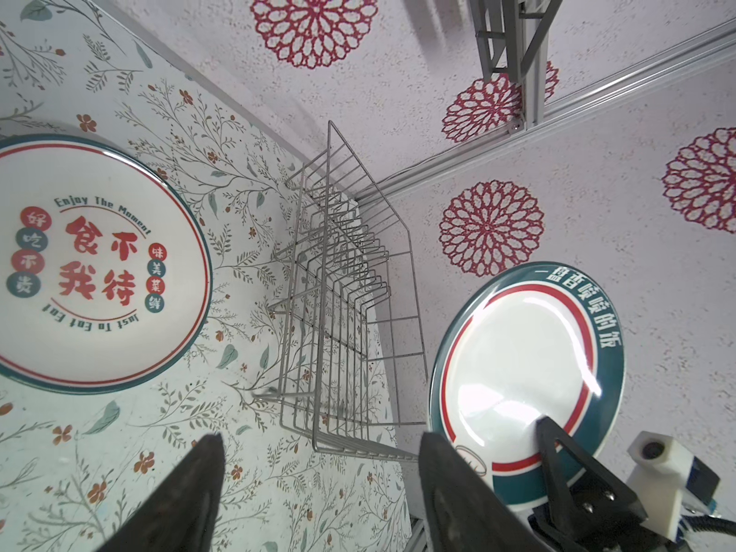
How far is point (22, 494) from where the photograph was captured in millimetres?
170

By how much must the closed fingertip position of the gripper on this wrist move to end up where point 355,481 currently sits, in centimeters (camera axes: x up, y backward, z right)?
(-27.0, -42.4, -1.0)

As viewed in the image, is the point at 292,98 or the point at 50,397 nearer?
the point at 50,397

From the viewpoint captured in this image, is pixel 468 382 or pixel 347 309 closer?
pixel 468 382

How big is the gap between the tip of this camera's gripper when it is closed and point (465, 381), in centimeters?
20.7

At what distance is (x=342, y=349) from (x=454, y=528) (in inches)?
19.52

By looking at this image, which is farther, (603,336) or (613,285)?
(613,285)

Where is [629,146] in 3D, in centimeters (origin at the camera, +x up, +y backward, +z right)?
(22.8, -66.5, 48.3)

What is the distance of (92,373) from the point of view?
8.26 inches

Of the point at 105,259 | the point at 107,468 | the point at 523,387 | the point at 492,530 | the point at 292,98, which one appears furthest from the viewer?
the point at 292,98

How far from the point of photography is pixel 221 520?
0.959 feet

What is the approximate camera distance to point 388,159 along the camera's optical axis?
0.765m

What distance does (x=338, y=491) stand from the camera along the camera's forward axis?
471 mm

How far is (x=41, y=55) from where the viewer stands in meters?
0.232

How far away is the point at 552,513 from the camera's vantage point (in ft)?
0.955

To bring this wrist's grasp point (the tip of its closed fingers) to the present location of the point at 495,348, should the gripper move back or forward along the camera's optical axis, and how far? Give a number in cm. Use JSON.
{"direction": "forward", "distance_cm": 19.1}

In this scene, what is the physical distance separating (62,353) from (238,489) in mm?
218

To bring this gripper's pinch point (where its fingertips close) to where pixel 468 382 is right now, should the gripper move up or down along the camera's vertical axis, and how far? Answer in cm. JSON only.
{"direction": "down", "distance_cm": 3.4}

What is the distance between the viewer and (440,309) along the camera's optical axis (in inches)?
30.36

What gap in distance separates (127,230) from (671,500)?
20.78 inches

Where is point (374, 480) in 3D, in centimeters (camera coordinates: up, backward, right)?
(-35.0, -57.6, 0.7)

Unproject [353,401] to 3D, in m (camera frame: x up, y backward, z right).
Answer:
(-0.214, -0.564, -0.033)

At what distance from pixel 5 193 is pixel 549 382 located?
0.471 meters

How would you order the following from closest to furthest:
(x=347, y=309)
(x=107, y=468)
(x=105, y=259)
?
(x=107, y=468)
(x=105, y=259)
(x=347, y=309)

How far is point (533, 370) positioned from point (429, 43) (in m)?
0.467

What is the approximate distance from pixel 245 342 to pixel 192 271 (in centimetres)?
10.9

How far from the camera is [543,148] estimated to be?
726 millimetres
